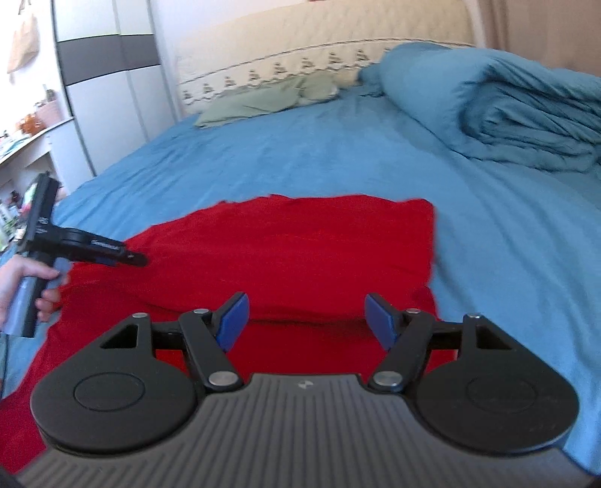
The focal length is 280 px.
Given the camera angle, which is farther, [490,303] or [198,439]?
[490,303]

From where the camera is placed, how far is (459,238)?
0.257 metres

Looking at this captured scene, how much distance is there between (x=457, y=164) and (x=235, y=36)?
160.2 centimetres

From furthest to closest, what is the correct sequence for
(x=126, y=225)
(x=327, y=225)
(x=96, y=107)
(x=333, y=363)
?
(x=96, y=107) → (x=126, y=225) → (x=327, y=225) → (x=333, y=363)

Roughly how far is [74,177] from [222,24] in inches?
48.61

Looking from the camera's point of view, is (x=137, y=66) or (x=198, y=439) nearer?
(x=198, y=439)

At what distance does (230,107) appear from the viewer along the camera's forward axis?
46.68 inches

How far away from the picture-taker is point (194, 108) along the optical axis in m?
1.598

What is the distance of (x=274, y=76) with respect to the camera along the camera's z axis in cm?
143.3

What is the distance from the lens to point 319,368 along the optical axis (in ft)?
0.594

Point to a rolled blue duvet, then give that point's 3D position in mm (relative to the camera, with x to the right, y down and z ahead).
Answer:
(506, 112), at (329, -201, 337)

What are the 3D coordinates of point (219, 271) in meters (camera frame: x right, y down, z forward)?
(-0.087, 0.036, 0.278)

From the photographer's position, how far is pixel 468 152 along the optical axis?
15.03 inches

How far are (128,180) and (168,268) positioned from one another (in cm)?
62.6

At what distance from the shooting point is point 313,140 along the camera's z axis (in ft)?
2.068

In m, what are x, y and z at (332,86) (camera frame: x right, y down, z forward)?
(0.124, -0.658, 1.110)

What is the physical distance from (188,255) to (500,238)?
0.349 m

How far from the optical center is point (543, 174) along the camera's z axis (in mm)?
330
